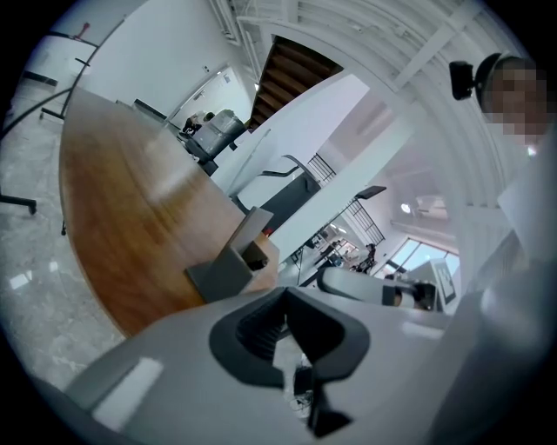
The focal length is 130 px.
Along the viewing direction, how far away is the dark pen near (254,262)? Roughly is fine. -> That's 6 in.
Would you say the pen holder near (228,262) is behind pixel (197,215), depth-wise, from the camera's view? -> no
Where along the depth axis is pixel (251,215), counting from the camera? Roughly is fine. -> I'd say 6 in.
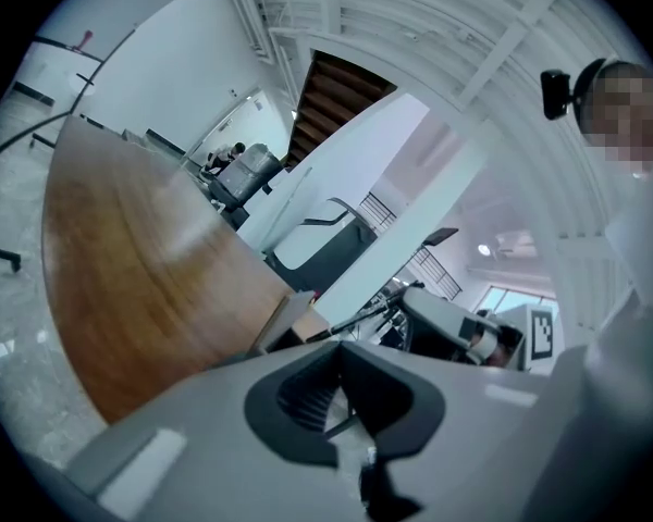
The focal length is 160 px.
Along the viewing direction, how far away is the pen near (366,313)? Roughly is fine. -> That's 7 in.
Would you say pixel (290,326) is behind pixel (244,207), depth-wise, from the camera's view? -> no
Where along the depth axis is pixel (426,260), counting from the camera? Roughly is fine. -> I'd say 252 in.
